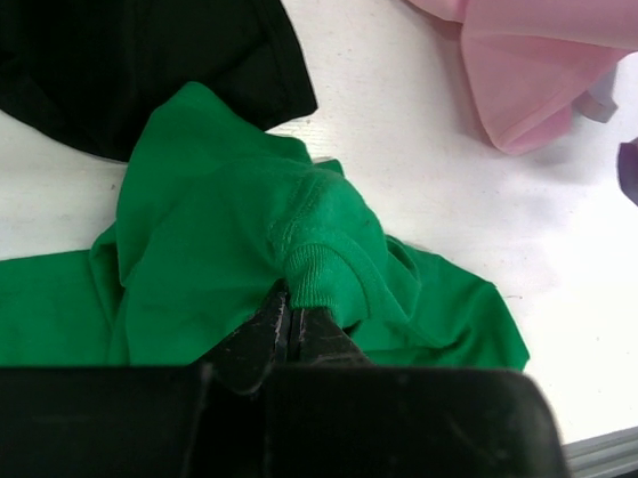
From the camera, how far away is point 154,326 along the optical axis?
0.21 m

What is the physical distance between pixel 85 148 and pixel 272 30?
0.444 feet

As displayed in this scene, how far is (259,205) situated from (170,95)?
15.1cm

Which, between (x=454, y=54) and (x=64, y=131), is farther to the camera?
(x=454, y=54)

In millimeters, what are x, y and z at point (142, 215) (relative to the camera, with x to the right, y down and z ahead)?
(-91, -12, 230)

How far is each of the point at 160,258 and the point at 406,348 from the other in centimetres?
21.5

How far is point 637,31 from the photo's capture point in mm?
212

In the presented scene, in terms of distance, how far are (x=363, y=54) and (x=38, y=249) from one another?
0.808 feet

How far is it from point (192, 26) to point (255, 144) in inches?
3.09

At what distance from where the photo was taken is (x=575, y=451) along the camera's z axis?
45.4cm

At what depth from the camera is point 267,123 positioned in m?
0.29

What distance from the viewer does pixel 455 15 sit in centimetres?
30.5

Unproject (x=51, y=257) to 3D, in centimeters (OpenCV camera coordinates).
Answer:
(-15.5, 1.1, 25.7)

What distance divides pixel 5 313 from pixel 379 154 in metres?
0.26

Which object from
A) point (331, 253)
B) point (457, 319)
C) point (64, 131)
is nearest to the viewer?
point (331, 253)

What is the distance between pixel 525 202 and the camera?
39.1cm

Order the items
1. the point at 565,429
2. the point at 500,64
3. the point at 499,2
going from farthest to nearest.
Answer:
the point at 565,429
the point at 500,64
the point at 499,2

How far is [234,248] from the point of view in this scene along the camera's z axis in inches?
6.51

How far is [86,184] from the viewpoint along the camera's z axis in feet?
0.86

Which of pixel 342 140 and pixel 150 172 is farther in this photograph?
pixel 342 140

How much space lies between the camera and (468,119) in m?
0.36

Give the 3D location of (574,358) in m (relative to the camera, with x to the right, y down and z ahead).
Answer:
(0.251, 0.117, 0.436)

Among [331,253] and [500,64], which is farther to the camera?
[500,64]
